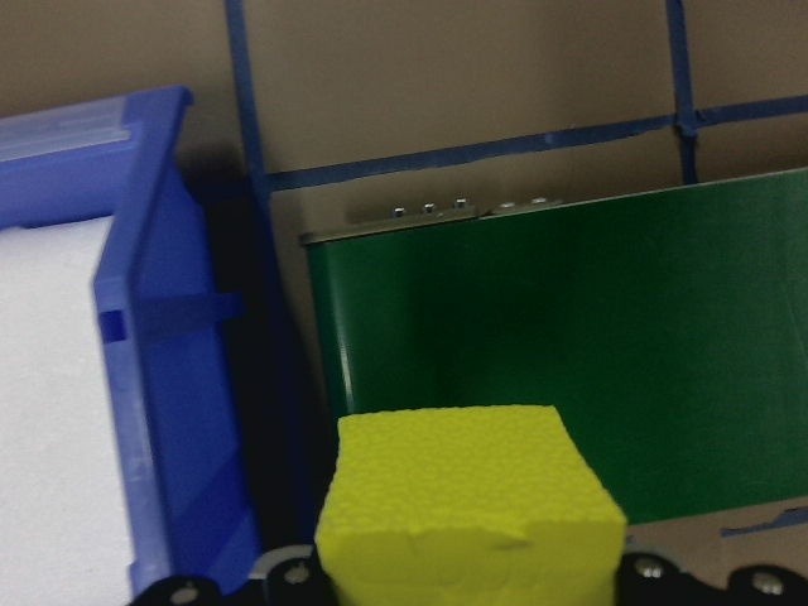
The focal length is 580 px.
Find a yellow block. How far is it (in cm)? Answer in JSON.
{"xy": [470, 505], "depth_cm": 12.2}
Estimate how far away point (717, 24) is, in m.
0.33
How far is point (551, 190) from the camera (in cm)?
32.9
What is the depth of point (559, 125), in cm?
32.7
